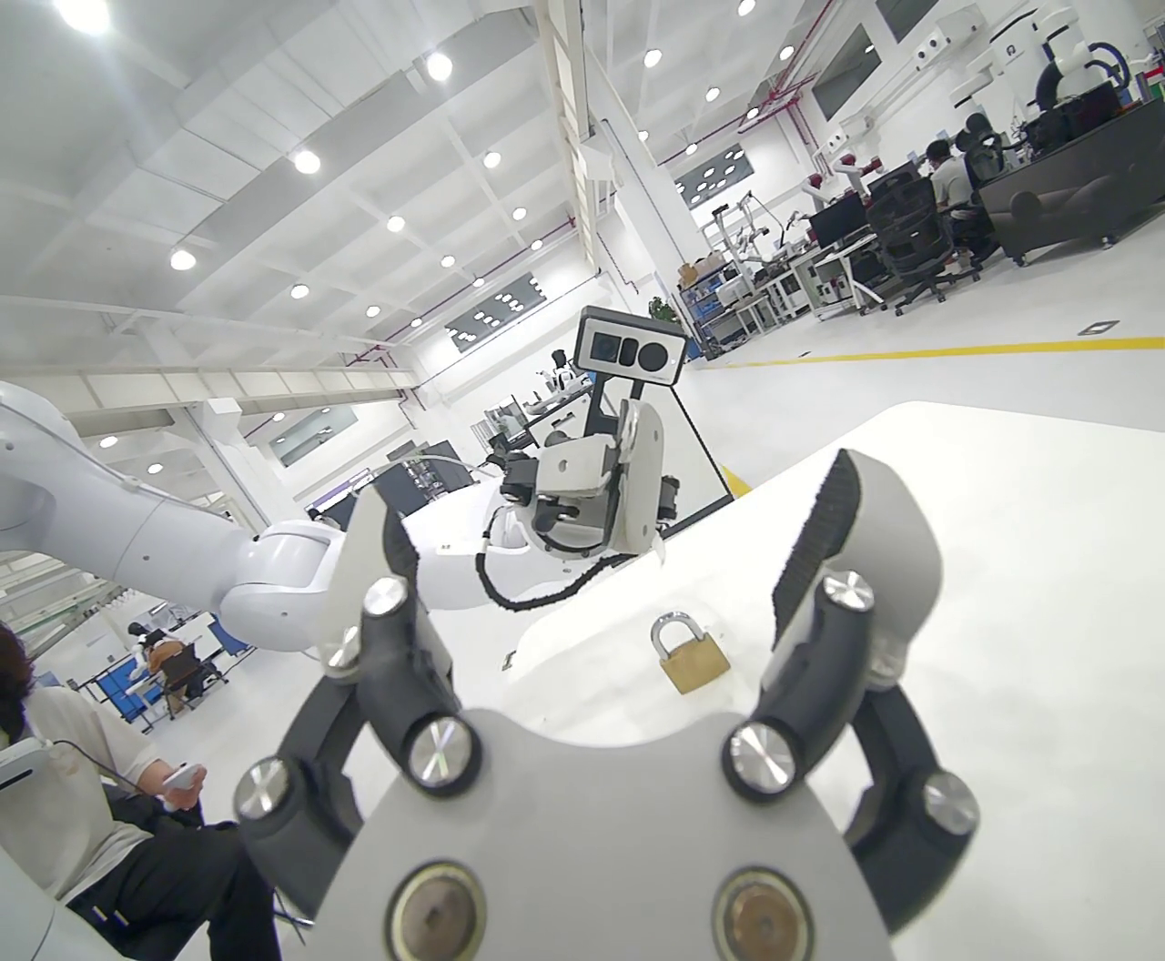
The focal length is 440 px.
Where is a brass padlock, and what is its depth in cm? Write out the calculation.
Pixel: (697, 662)
Edge pixels: (661, 666), (707, 634)
Apparent size = sqrt((707 - 661)**2 + (666 - 634)**2) = 56 px
Actual size ~ 4.2 cm
Depth = focal length * actual size / apparent size = 440 * 4.2 / 56 = 33.0 cm
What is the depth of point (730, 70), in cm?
495.9
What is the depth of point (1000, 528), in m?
0.289
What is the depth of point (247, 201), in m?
3.176
